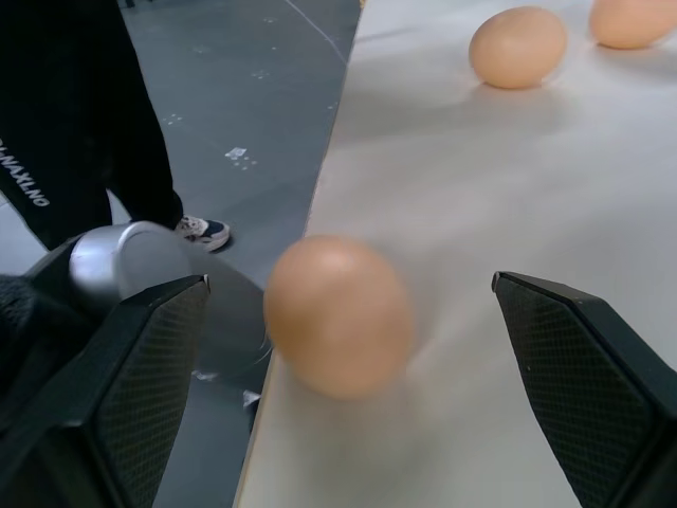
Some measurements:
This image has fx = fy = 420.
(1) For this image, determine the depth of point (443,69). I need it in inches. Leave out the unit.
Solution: 9.8
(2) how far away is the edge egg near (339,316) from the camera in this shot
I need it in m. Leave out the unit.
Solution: 0.119
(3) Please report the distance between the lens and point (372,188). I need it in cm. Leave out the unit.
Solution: 18.7
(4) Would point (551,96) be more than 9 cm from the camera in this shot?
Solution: yep
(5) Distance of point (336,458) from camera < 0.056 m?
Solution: nope
